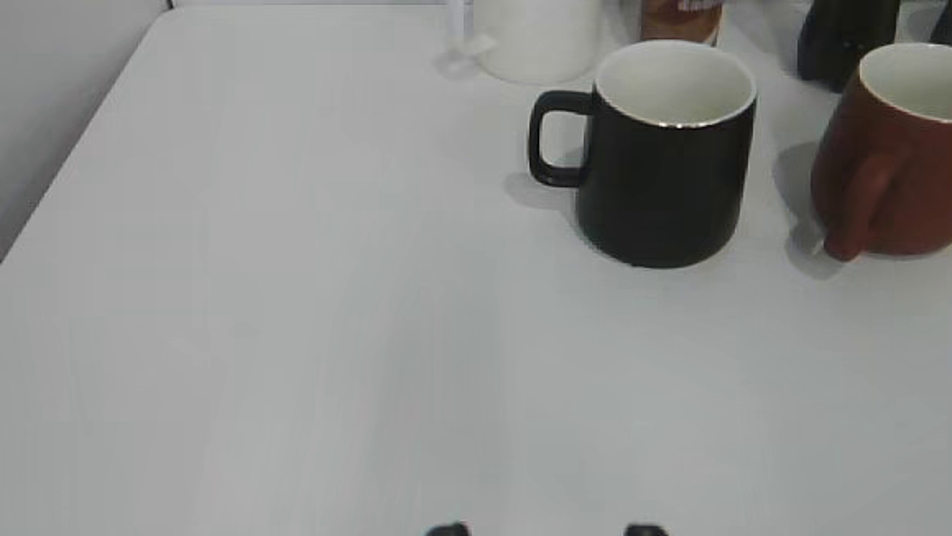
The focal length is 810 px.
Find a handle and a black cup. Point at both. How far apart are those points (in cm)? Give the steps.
Handle: at (867, 188), depth ≈ 39.4 cm
Black cup: at (670, 106), depth ≈ 44.5 cm
Offset across the image ≈ 10.3 cm
Depth offset = 44.5 - 39.4 = 5.1 cm
Distance = √(offset across the image² + depth offset²) = √(10.3² + 5.1²) = 11.5 cm
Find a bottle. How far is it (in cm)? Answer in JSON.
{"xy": [842, 32], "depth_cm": 53.0}
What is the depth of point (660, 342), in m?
0.393
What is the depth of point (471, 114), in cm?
53.2
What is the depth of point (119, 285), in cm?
42.0
